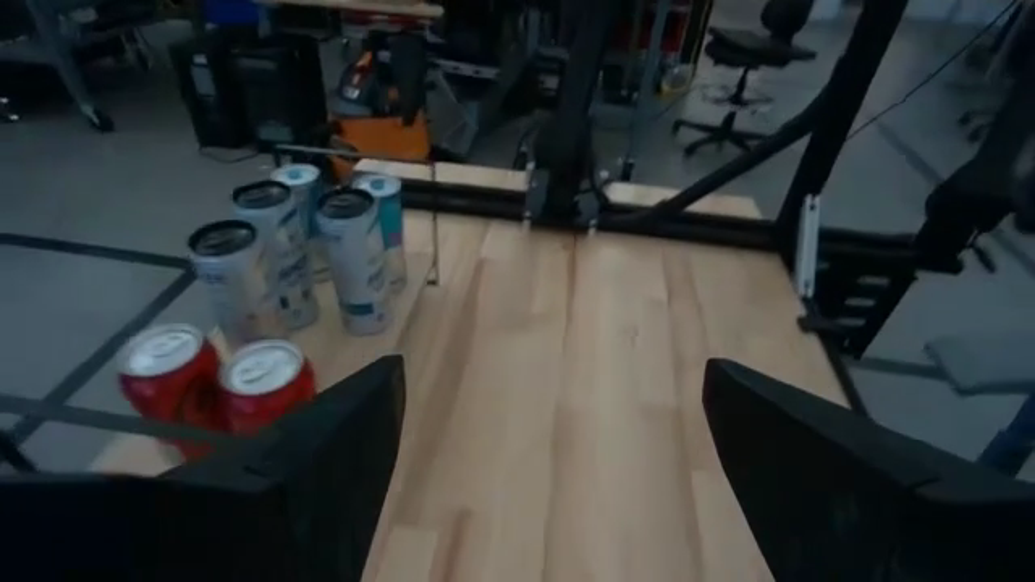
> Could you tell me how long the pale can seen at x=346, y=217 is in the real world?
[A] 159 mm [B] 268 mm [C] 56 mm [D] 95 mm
A
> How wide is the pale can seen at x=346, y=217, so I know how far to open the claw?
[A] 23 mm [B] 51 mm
B
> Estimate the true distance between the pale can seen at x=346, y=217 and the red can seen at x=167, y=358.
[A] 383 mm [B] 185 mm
B
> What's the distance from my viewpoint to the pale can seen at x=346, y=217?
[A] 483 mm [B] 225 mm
A
